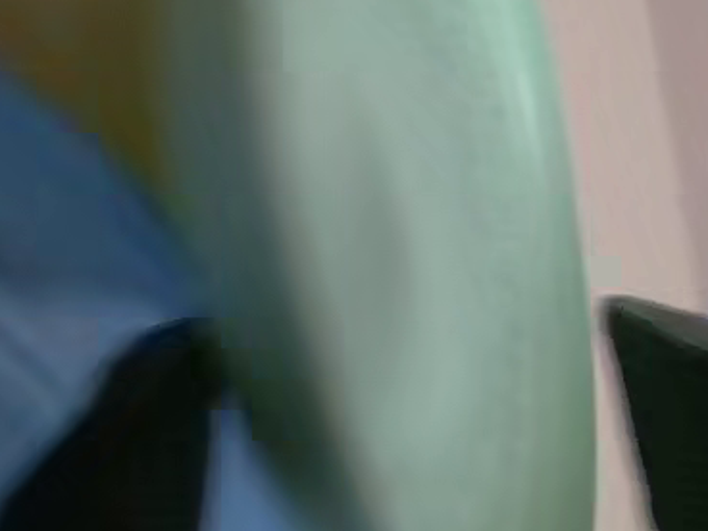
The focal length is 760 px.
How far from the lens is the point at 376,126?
0.567 ft

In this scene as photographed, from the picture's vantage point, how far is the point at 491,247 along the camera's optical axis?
199 mm

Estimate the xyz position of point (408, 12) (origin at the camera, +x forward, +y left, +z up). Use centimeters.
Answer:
(17.9, -1.3, 5.9)

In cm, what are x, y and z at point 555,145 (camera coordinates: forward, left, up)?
(23.6, -6.2, 3.7)

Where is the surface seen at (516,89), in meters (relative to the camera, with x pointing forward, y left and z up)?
(0.218, -0.046, 0.050)

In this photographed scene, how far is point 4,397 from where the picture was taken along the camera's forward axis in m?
0.118

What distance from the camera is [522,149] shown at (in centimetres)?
21.8

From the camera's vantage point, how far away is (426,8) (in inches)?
7.23

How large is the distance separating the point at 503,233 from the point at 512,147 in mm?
27

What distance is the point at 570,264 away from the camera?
0.744 ft

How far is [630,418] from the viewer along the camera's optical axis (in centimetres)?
9.4

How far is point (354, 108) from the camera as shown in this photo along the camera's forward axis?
0.168 meters

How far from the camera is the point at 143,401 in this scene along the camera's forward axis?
73 mm

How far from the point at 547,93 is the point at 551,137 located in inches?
0.54
